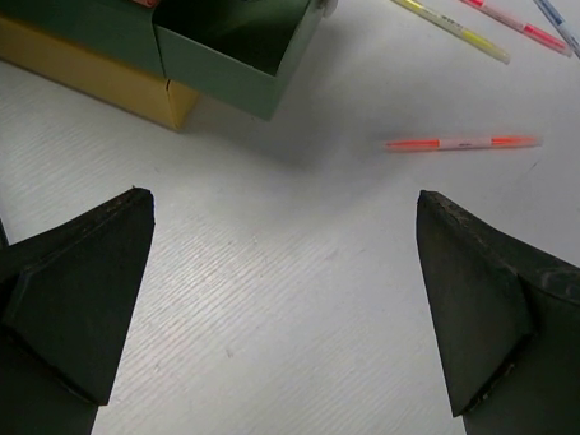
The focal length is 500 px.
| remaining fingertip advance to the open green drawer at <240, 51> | 14.8cm. |
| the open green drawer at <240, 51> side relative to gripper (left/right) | Left. |
